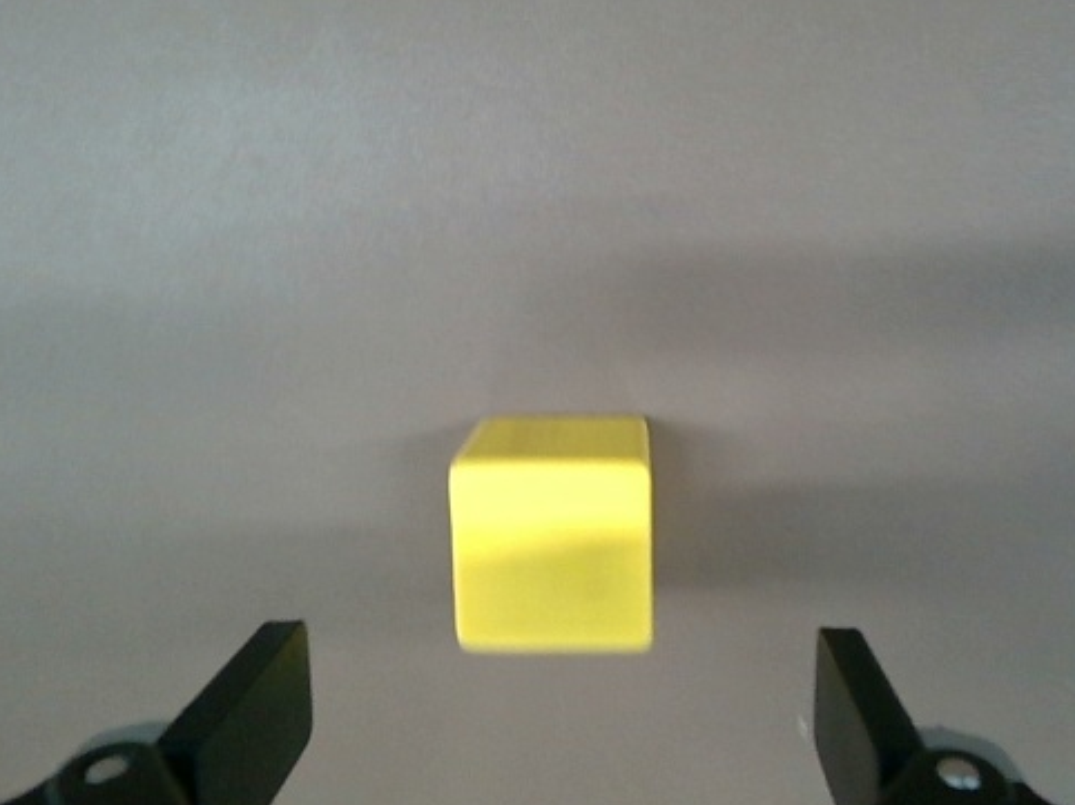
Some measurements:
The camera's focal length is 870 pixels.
The block has a width of 4.9cm.
Along the camera's viewing axis, the block is 21.3cm out.
